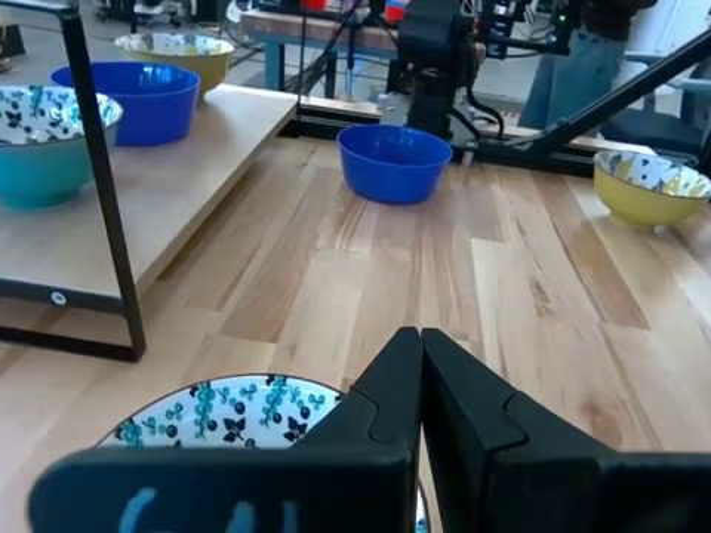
I want to know how far pixel (168, 348) is from the camera.
1: 45.1 centimetres
2: 69.7 centimetres
3: 18.9 centimetres
4: 29.2 centimetres
-> 4
Depth estimate for pixel (350, 247), please.
1: 40.8 centimetres
2: 67.0 centimetres
-> 1
Check which of pixel (116, 394) and pixel (256, 262) is farther from the camera.
1: pixel (116, 394)
2: pixel (256, 262)
-> 2
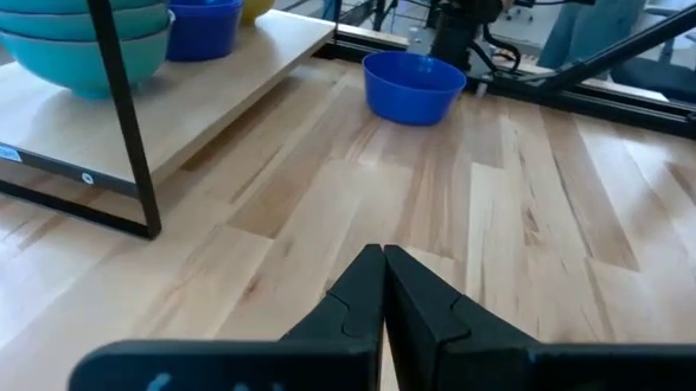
I want to know how far pixel (319, 38) is from the camera.
1: 31.8 centimetres
2: 76.3 centimetres
3: 49.2 centimetres
4: 20.5 centimetres
-> 3
Depth estimate for pixel (447, 289), please.
1: 5.2 centimetres
2: 11.5 centimetres
3: 7.7 centimetres
-> 3
Check which of pixel (627, 178) and pixel (19, 113) is farther from the camera.
1: pixel (627, 178)
2: pixel (19, 113)
-> 1
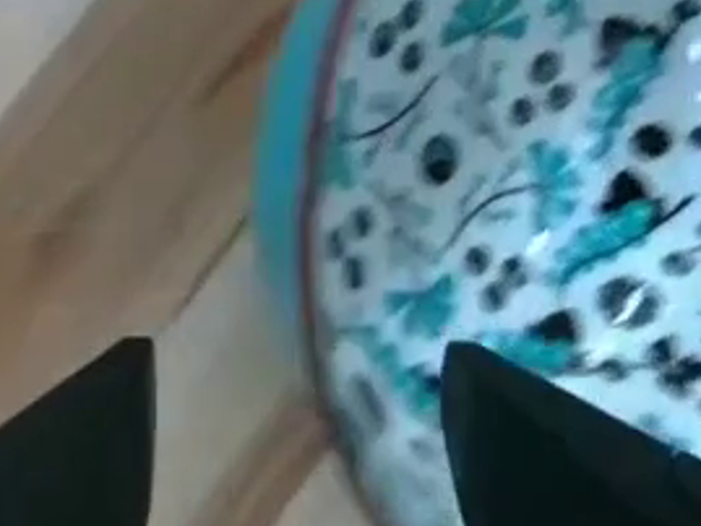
I want to know how far pixel (483, 342) is from the camera.
1: 16.0 centimetres
2: 34.5 centimetres
-> 1
Depth estimate for pixel (196, 40), please.
1: 6.0 centimetres
2: 11.9 centimetres
3: 3.0 centimetres
-> 2
Check which of pixel (160, 399) and pixel (24, 459) is farther from the camera.
1: pixel (24, 459)
2: pixel (160, 399)
-> 2
